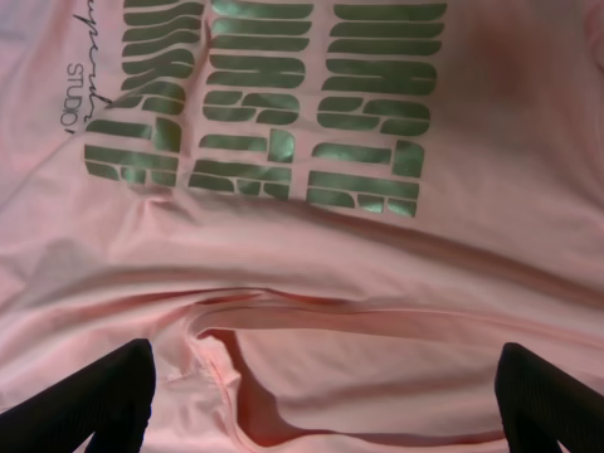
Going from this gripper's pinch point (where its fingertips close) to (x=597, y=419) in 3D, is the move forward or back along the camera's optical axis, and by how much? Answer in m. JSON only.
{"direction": "back", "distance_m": 0.035}

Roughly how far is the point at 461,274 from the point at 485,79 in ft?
0.34

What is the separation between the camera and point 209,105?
0.838ft

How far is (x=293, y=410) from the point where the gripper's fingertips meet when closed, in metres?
0.17

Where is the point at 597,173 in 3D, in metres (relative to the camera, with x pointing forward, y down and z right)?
(0.196, -0.027, 0.149)

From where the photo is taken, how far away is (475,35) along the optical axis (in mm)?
211

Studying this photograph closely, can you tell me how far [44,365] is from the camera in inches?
11.46

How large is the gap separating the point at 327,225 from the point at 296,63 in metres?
0.10

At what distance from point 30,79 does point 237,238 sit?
0.19 m

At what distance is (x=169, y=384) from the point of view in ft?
0.86

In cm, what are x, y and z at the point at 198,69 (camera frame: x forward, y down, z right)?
(25.7, -9.8, -6.4)

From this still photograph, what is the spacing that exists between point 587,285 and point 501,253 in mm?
44

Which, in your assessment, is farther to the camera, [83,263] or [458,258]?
[83,263]

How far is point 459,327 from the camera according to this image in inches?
8.54

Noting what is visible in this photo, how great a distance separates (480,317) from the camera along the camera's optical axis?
8.40 inches

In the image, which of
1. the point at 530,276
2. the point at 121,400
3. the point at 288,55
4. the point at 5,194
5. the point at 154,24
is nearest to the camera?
the point at 121,400

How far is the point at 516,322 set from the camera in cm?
20.8

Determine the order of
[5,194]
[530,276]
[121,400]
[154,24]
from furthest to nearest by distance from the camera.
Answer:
[5,194] > [154,24] > [530,276] > [121,400]

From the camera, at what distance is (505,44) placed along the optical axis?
20.7cm

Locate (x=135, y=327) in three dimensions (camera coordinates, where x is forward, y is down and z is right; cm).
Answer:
(27.0, 6.6, -10.8)

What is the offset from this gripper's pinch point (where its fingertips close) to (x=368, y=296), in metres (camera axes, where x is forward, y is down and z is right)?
(0.135, 0.005, 0.032)

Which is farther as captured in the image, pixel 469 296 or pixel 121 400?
pixel 469 296

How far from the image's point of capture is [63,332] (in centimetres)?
28.5

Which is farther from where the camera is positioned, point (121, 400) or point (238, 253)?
point (238, 253)

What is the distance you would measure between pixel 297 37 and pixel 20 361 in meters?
0.29

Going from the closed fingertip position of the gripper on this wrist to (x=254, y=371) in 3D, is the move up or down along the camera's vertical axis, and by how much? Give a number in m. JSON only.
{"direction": "down", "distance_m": 0.054}

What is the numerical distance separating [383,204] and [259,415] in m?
0.15
